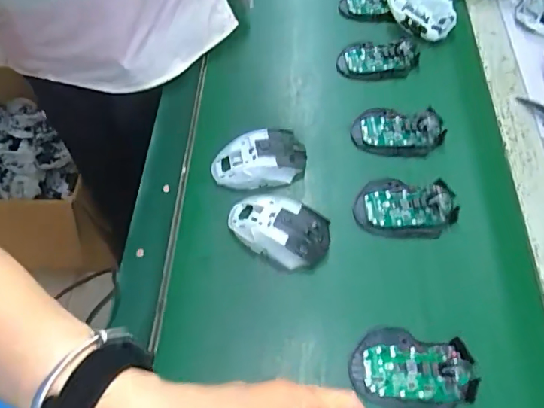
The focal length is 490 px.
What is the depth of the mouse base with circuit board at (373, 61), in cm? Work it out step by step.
Endpoints: (336, 65), (420, 55)
Actual size ≈ 12.3 cm
Size in pixels = √((420 − 336)² + (65 − 55)²) = 85 px
Depth = focal length × actual size ÷ size in pixels = 490 × 12.3 ÷ 85 = 70.9 cm
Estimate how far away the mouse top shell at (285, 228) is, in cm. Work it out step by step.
Endpoints: (234, 205), (326, 255)
Actual size ≈ 11.9 cm
Size in pixels = √((326 − 234)² + (255 − 205)²) = 105 px
Depth = focal length × actual size ÷ size in pixels = 490 × 11.9 ÷ 105 = 55.5 cm
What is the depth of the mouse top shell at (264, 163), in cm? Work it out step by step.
Endpoints: (210, 165), (306, 156)
Actual size ≈ 12.0 cm
Size in pixels = √((306 − 210)² + (165 − 156)²) = 96 px
Depth = focal length × actual size ÷ size in pixels = 490 × 12.0 ÷ 96 = 61.2 cm
